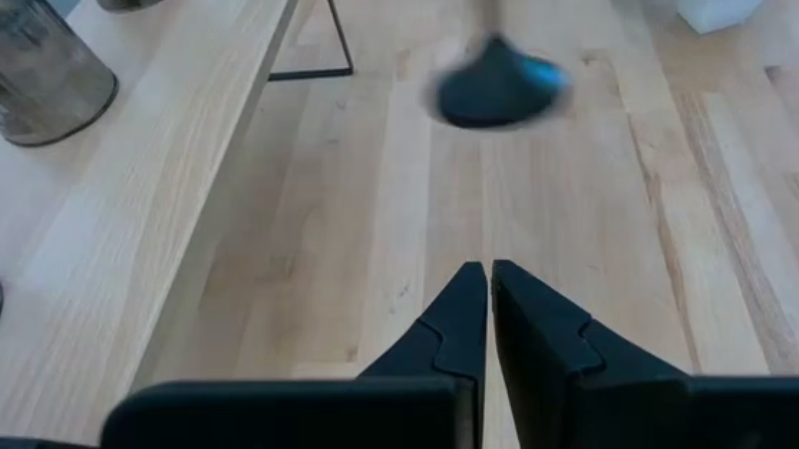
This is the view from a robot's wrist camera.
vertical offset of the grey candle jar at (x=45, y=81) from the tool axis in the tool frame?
Go 2.6 cm up.
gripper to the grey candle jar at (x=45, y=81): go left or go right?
From what I can see, left.
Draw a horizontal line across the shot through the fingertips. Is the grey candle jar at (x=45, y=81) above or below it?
The grey candle jar at (x=45, y=81) appears above the fingertips in the shot.
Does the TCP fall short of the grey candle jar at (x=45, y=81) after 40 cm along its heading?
no
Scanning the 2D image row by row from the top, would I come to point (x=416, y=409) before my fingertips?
No.
